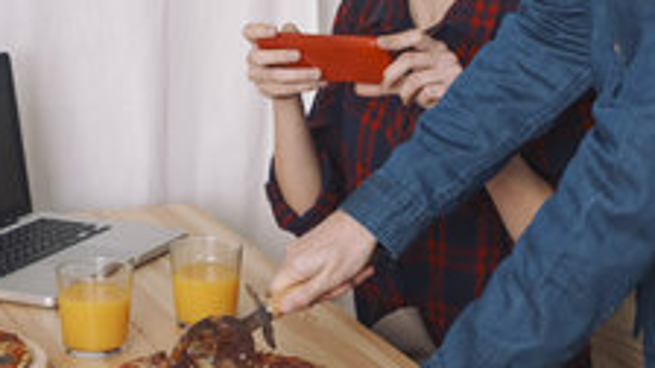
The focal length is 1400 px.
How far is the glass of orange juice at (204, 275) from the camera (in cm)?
155.1
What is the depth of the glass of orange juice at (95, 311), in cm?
146.2
